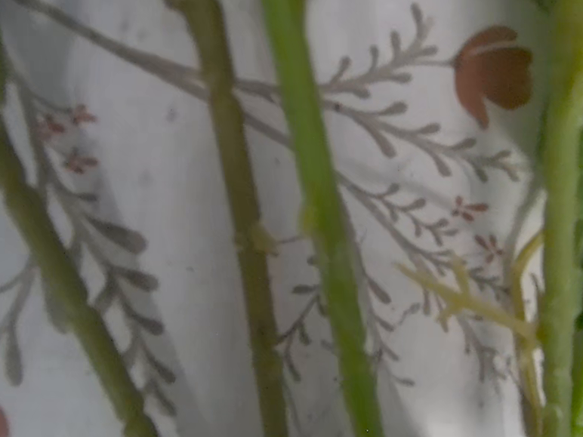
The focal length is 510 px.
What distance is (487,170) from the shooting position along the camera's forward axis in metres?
0.09

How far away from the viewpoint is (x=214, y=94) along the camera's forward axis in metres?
0.09

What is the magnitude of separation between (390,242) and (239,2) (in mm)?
44

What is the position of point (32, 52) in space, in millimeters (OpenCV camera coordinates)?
(-37, -23, 89)

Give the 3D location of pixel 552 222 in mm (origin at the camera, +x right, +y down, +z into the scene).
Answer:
(44, 1, 78)

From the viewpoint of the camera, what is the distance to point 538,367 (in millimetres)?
89

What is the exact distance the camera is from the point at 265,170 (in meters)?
0.09

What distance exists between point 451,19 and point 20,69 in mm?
68

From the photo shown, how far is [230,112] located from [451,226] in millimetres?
42

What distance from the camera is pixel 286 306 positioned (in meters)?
0.09

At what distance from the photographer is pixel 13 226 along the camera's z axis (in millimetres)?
91

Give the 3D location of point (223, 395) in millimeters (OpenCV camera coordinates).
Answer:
(-11, 29, 93)

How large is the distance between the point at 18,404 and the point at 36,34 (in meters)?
0.06

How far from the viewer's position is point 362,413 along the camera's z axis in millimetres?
92

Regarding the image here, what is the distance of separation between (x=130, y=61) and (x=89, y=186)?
1.9 cm

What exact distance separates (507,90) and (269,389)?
0.07 meters

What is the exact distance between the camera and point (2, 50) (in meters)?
0.09

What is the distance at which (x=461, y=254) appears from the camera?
8.9cm
